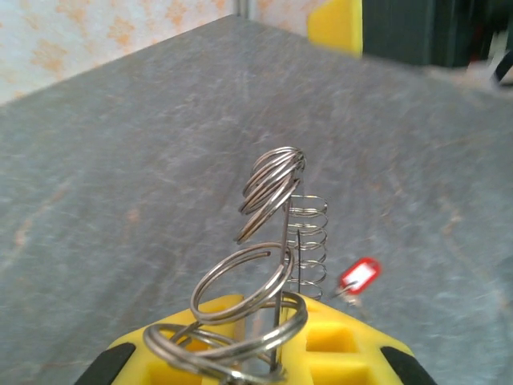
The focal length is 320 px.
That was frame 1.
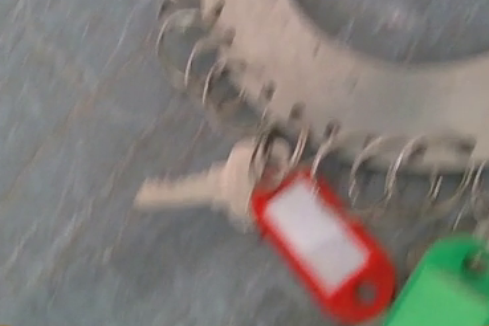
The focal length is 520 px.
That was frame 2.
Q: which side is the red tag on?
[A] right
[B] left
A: [A] right
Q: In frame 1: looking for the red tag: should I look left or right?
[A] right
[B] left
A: [A] right
